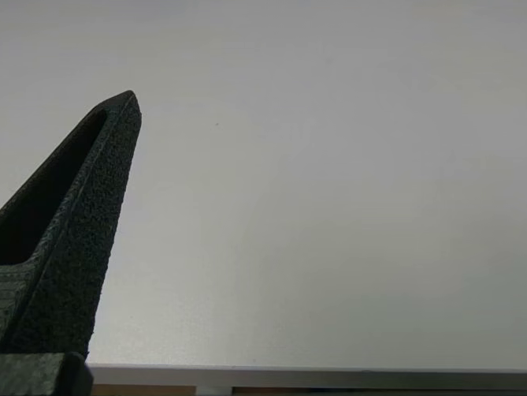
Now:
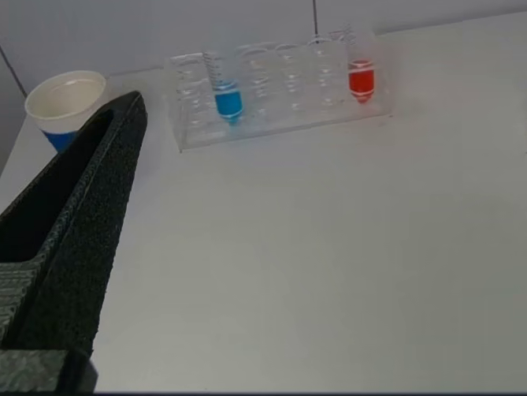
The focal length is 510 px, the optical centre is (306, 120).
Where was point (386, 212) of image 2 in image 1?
[451, 11]
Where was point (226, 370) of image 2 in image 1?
[250, 99]
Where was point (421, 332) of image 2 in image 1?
[477, 103]
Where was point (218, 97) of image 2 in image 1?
out of view
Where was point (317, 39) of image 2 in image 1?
out of view
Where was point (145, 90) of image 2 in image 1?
out of view
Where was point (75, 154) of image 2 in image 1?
on the gripper
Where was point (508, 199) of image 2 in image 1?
out of view
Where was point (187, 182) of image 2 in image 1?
out of view
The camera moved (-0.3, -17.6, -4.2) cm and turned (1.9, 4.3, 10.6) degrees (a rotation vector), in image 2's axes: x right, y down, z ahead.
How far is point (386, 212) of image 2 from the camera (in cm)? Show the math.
Match in image 1: (451, 11)
Lens distortion: small
Corrected for the turn = (451, 11) rotated by (-1.9, -4.3, -10.6) degrees = (389, 9)
Parallax in y = 9 − 212 = -203 px
Pixels from centre = 9 − 120 = -111 px
Depth = (focal length × move down − pixels from centre × move ahead) ÷ parallax = (510 × (-17.6) − (-111) × (-4.2)) ÷ (-203) = (-8976 − 466.2) ÷ (-203) = -9442.2 ÷ (-203) = 46.5 cm
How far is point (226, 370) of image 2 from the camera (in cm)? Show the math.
Match in image 1: (250, 99)
Lens distortion: small
Corrected for the turn = (250, 99) rotated by (-1.9, -4.3, -10.6) degrees = (210, 130)
Parallax in y = 130 − 370 = -240 px
Pixels from centre = 130 − 120 = 10 px
Depth = (focal length × move down − pixels from centre × move ahead) ÷ parallax = (510 × (-17.6) − 10 × (-4.2)) ÷ (-240) = (-8976 − (-42)) ÷ (-240) = -8934 ÷ (-240) = 37.2 cm
